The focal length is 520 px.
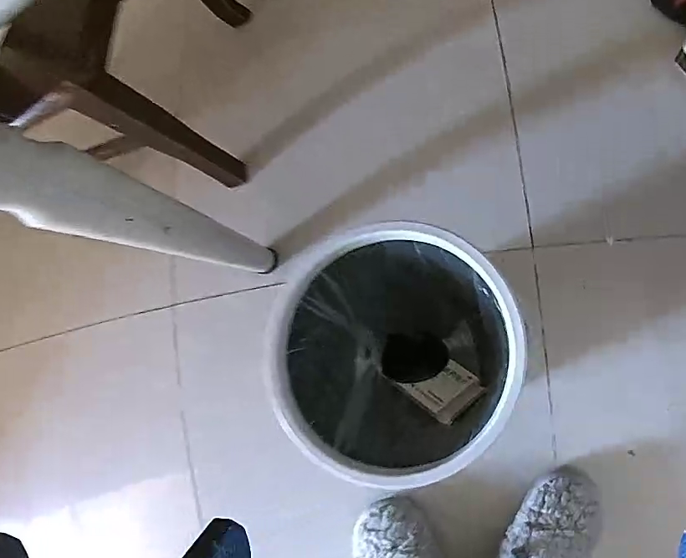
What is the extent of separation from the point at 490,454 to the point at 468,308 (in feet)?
0.718

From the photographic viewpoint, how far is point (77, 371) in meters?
0.926

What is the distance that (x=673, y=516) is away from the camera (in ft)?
1.864

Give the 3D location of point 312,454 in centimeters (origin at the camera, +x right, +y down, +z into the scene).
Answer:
(-3.3, 16.4, 47.1)

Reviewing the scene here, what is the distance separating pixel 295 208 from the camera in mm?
817

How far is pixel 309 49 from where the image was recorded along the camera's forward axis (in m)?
0.864

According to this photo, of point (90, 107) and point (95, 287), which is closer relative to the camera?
point (90, 107)

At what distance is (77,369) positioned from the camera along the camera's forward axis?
92.7cm

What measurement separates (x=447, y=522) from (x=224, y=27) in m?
0.985

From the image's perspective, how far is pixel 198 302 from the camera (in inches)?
33.43

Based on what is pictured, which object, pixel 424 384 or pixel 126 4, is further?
pixel 126 4

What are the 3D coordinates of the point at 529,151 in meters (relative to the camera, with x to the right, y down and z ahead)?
(0.266, -0.199, 0.717)

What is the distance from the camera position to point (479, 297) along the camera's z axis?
53.1 cm

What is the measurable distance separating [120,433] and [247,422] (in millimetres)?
285

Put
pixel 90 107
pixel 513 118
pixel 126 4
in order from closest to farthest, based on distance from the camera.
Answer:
pixel 90 107 < pixel 513 118 < pixel 126 4

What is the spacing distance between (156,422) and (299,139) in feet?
1.753

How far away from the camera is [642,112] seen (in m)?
0.674

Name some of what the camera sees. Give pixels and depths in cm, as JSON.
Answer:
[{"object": "bin", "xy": [516, 344], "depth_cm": 43.1}, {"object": "box", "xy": [442, 389], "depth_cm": 59.8}]
